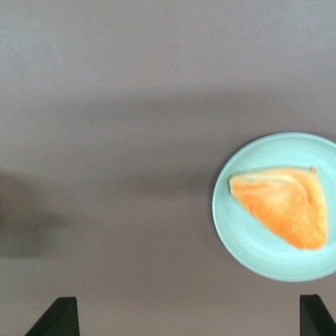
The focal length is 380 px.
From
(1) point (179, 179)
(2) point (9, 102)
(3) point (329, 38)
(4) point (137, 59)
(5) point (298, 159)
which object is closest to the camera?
(3) point (329, 38)

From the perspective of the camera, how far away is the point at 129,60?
0.485m

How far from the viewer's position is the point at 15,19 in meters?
0.512

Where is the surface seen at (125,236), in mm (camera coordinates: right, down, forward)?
(-60, 100, 563)

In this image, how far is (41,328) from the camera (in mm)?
121

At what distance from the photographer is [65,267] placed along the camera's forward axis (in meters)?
0.609

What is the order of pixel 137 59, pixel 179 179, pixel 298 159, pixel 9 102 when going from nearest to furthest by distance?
pixel 298 159, pixel 137 59, pixel 179 179, pixel 9 102

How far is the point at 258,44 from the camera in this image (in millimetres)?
435

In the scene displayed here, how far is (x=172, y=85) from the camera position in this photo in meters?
0.479

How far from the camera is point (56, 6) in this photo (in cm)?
49.1

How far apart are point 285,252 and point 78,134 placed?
324mm

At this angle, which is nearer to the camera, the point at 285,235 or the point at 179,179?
the point at 285,235

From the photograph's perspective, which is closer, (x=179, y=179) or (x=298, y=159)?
(x=298, y=159)

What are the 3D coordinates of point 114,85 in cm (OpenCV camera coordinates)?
(-6.9, -10.8, 50.0)

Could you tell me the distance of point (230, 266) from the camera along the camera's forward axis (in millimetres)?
529

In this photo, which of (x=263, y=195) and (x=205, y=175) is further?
(x=205, y=175)

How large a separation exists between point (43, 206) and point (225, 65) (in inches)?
13.36

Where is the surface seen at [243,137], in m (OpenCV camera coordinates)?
(0.097, -0.038, 0.472)

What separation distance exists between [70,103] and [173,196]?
186mm

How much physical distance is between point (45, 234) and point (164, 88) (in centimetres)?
29.7

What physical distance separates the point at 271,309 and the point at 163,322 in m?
0.170

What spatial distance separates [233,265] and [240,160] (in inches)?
6.23

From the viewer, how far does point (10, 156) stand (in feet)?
1.888
